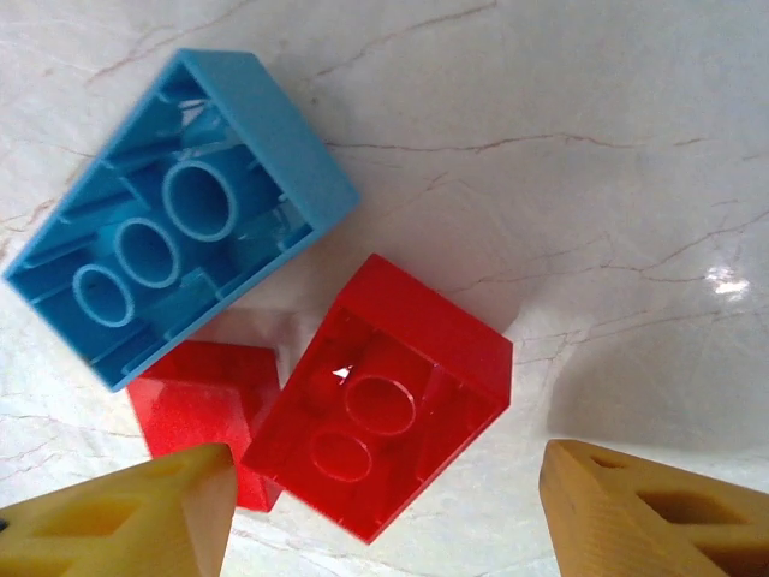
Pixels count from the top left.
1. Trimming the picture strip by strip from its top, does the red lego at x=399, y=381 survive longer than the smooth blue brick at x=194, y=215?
yes
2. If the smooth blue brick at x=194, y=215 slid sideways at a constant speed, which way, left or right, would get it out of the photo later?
right
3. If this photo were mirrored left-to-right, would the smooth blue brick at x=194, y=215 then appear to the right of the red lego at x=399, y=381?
yes
